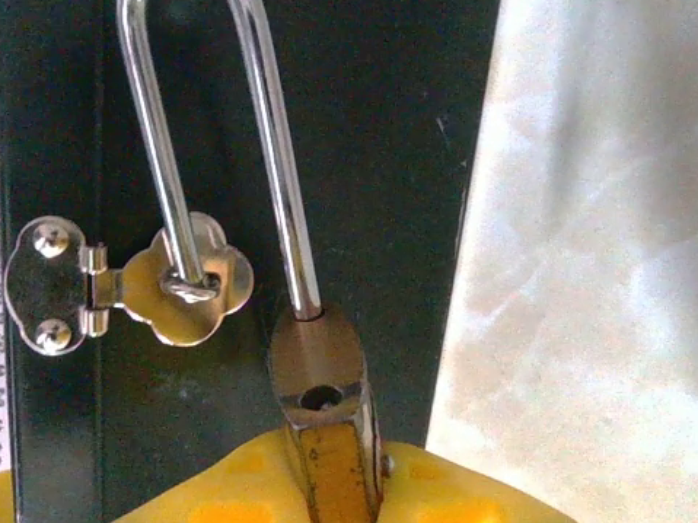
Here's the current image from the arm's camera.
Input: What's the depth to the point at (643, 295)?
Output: Its depth is about 8.3cm.
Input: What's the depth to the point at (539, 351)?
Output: Its depth is about 10.1cm.
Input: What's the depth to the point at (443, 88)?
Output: Its depth is about 11.2cm.
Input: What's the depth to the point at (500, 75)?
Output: Its depth is about 11.0cm.
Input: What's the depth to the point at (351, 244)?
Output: Its depth is about 11.7cm.
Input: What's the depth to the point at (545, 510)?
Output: Its depth is about 7.1cm.
